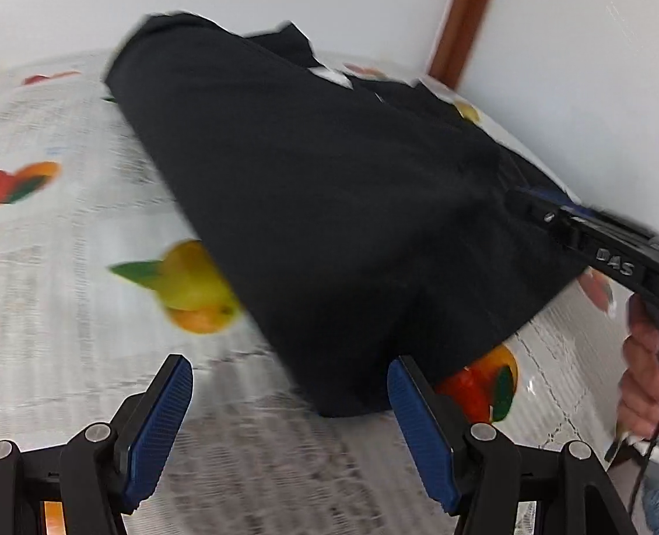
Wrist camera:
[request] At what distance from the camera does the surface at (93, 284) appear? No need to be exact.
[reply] The camera is 14 centimetres from the surface at (93, 284).
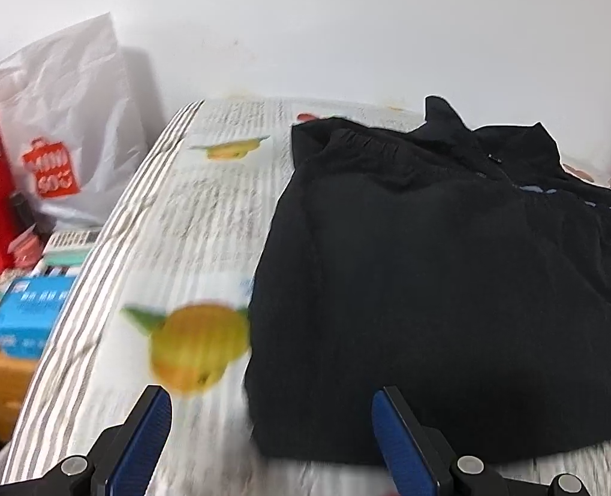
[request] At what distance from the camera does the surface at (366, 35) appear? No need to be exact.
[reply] The camera is 48 centimetres from the surface at (366, 35).
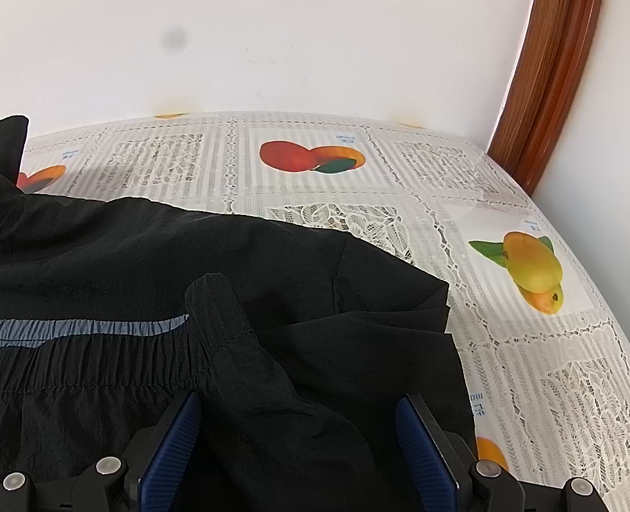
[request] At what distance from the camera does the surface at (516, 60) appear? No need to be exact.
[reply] The camera is 30 centimetres from the surface at (516, 60).
